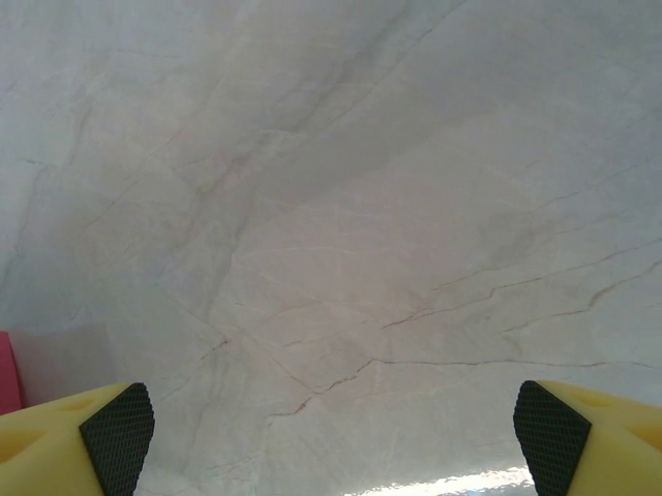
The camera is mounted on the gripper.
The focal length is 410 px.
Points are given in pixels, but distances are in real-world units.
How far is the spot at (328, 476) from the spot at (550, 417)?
Approximately 149 millimeters

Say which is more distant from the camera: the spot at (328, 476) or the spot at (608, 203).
The spot at (328, 476)

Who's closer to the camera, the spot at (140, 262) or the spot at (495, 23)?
The spot at (495, 23)

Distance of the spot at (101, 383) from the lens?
Approximately 262 millimeters

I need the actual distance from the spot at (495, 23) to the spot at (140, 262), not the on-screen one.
Approximately 222 millimeters

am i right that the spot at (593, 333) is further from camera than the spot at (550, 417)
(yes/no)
Yes

